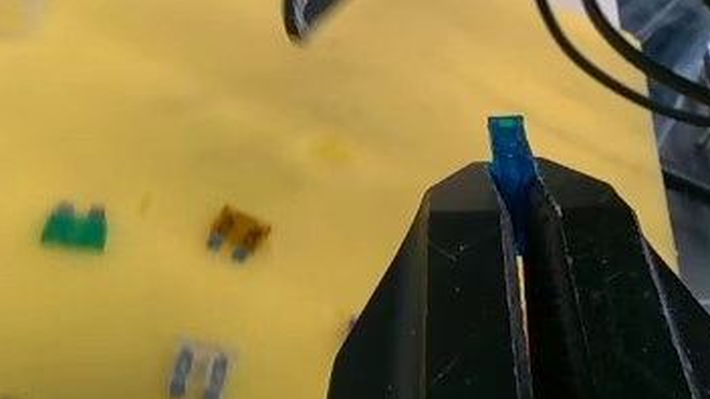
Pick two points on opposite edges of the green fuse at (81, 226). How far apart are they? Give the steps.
Actual size ≈ 1.7 cm
Opposite edges: (46, 222), (104, 229)
Apparent size = √((104 − 46)² + (229 − 222)²) = 58 px
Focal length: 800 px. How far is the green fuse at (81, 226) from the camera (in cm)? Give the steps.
Distance from the camera = focal length × actual size ÷ apparent size = 800 × 1.7 ÷ 58 = 23.4 cm
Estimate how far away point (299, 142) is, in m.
0.329
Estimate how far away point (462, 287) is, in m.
0.067
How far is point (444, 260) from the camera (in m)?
0.070
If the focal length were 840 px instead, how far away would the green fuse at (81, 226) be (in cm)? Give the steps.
Distance from the camera = focal length × actual size ÷ apparent size = 840 × 1.7 ÷ 58 = 24.6 cm
